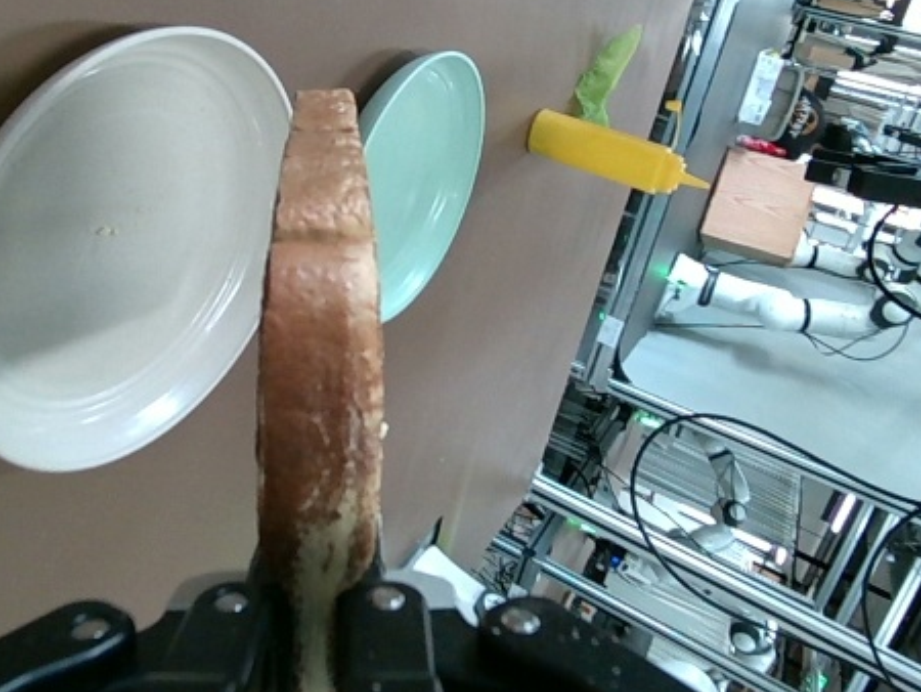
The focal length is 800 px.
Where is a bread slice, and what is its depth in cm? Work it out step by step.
Location: (322, 347)
Endpoints: (258, 403), (381, 403)
Size in pixels = 381 - 258 = 123 px
True size ≈ 1.8 cm
Distance = focal length × true size / size in pixels = 800 × 1.8 / 123 = 11.7 cm
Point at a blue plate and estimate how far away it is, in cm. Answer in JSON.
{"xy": [422, 125], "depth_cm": 56.9}
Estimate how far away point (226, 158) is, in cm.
39.0
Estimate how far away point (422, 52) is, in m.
0.548
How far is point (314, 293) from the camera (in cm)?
12.0
